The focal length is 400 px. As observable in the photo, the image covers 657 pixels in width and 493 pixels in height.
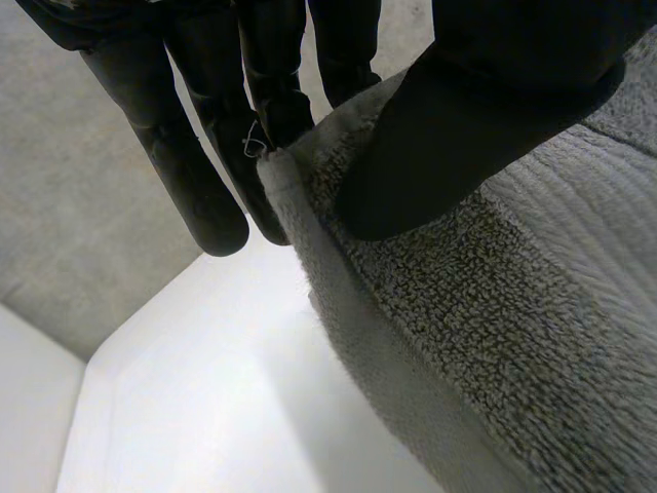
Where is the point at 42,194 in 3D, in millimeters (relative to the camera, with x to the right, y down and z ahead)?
(-384, -74, 534)

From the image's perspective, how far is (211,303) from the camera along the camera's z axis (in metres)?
0.469

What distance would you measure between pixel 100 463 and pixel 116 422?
0.043 metres

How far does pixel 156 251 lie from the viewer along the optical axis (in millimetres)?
611

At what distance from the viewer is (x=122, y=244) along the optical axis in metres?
0.590

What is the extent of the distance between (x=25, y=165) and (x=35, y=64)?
0.127m

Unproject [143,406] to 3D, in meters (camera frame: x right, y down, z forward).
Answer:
(-0.180, 0.151, 0.387)

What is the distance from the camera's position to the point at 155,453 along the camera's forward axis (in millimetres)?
316

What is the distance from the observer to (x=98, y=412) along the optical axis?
0.437 meters

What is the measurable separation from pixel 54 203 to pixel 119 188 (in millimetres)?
83

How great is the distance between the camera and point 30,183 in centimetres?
52.6

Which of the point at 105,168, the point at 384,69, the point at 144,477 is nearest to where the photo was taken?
the point at 144,477

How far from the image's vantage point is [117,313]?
24.04 inches

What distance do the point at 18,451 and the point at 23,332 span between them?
0.200 m

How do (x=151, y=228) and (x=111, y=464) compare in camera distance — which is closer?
(x=111, y=464)

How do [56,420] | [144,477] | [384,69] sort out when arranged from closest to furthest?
[144,477], [56,420], [384,69]

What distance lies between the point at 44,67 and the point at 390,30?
1.679 ft

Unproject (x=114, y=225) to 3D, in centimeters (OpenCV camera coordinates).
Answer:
(-31.1, -3.5, 57.9)

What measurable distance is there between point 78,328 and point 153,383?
0.268 m

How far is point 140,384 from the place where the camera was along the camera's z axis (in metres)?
0.425

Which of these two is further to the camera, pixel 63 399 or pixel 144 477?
pixel 63 399

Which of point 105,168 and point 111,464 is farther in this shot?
point 105,168

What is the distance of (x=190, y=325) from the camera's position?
0.461 meters
